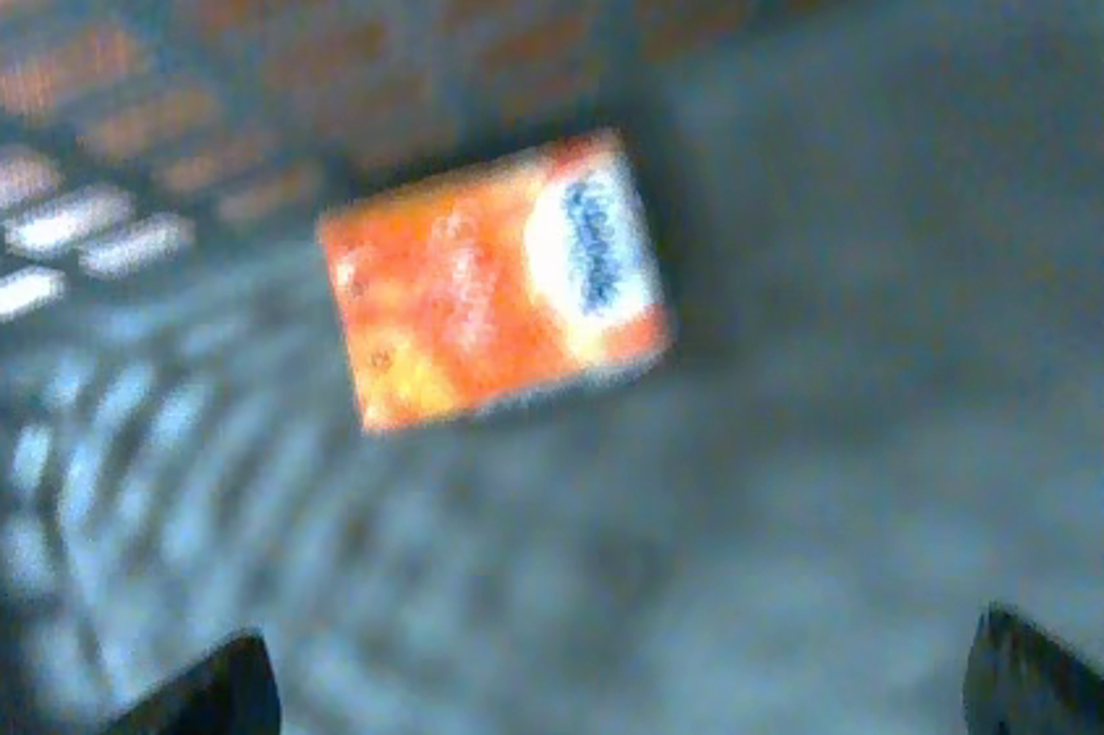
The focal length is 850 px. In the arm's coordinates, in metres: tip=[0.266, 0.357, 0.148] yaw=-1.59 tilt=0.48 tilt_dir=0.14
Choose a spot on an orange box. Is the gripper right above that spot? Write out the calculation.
Orange box: at (490, 268)
Going straight down, the gripper lands at: (635, 516)
Gap right in the image ≈ -0.033 m
Gap up in the image ≈ 0.061 m
Image right, in the arm's axes = (cos(yaw), sin(yaw)) = (cos(-1.59), sin(-1.59)) = (-0.019, -1.000)
Image up, in the arm's axes = (-sin(yaw), cos(yaw)) = (1.000, -0.019)
Move = gap right × image right + gap up × image up = -0.033 × (-0.019, -1.000) + 0.061 × (1.000, -0.019) = (0.062, 0.032) m
Target = tip + move = (0.266, 0.357) + (0.062, 0.032) = (0.328, 0.389) m
Distance to move = √(0.062² + 0.032²) = 0.070 m
Lined up (within 0.02 m)? 0.070 ≥ 0.02, so no
